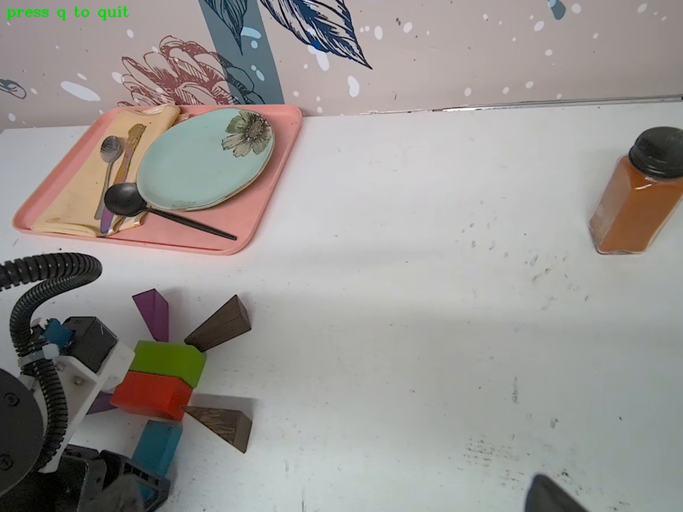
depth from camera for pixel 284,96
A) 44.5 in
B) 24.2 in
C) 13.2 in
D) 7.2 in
B)
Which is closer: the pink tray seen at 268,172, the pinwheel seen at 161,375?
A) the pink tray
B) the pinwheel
B)
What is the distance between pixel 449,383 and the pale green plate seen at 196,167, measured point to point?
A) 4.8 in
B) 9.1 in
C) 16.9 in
C)
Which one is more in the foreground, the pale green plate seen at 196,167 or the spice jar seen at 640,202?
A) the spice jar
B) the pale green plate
A)
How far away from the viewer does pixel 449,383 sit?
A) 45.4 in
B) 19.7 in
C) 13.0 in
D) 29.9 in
C)
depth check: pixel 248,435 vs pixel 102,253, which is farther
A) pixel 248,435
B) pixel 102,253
B)
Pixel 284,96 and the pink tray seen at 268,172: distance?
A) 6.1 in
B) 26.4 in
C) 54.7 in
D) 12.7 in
A)
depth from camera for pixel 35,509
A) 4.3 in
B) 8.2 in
B)
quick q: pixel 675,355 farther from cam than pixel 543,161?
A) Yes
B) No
B)
